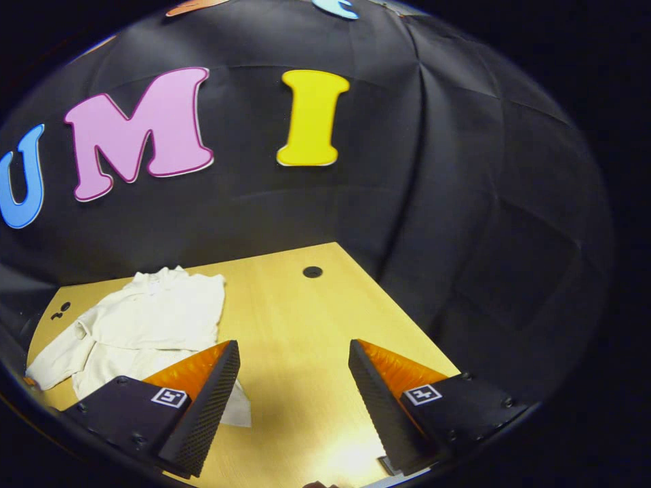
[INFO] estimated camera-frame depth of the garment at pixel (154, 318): 36 centimetres
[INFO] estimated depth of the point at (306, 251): 69 centimetres
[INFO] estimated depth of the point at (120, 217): 35 centimetres
